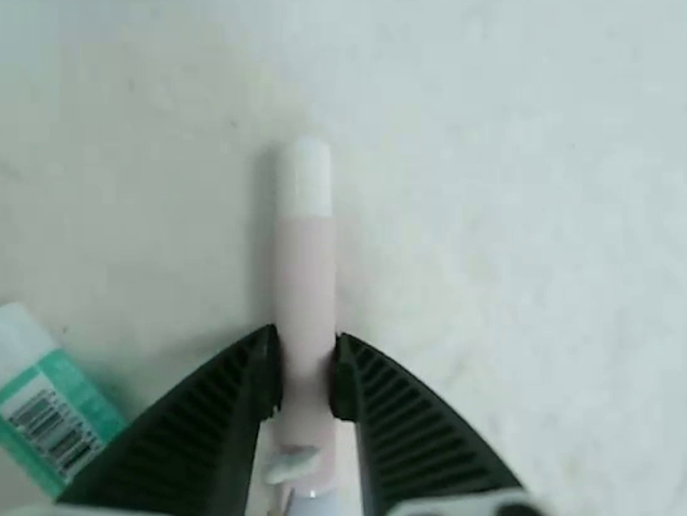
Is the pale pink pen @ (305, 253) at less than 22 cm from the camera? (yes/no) Yes.
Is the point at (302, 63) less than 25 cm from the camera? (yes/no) Yes.
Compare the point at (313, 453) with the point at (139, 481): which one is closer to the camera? point at (139, 481)
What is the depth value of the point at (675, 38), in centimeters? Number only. 13.6
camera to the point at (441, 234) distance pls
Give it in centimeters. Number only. 13.8
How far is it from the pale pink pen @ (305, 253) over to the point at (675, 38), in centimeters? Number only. 10.1
